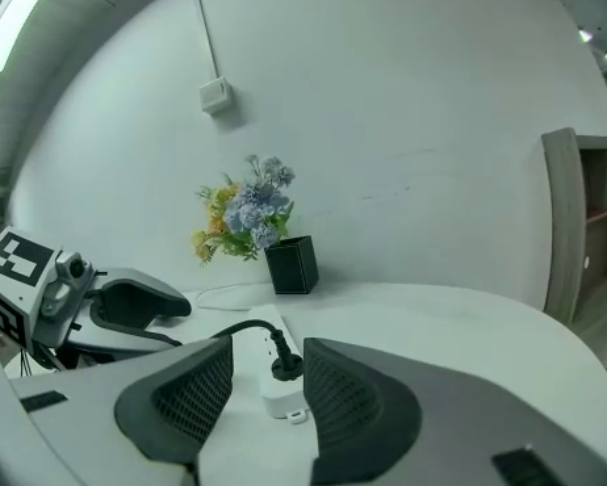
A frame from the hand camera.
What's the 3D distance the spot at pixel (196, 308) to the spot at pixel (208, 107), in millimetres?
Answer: Close to 586 millimetres.
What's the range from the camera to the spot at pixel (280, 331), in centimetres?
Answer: Looks like 18.5 centimetres.
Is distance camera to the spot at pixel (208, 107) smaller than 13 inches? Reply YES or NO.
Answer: NO
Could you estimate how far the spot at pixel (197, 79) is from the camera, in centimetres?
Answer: The spot at pixel (197, 79) sits about 48.8 centimetres away.
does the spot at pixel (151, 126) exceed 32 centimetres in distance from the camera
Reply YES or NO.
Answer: YES
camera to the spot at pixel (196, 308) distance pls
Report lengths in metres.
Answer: It's 0.471 metres away.
